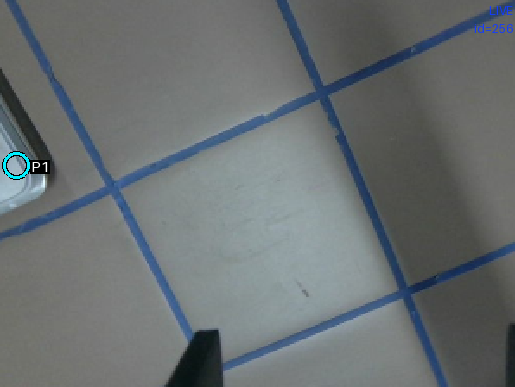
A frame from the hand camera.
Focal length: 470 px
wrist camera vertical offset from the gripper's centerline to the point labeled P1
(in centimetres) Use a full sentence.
In the tool frame, the up-or-down offset from the tool line to the point labeled P1 is 2.8 centimetres up.

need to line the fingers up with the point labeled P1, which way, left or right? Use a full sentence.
The lateral correction needed for the point labeled P1 is to the left.

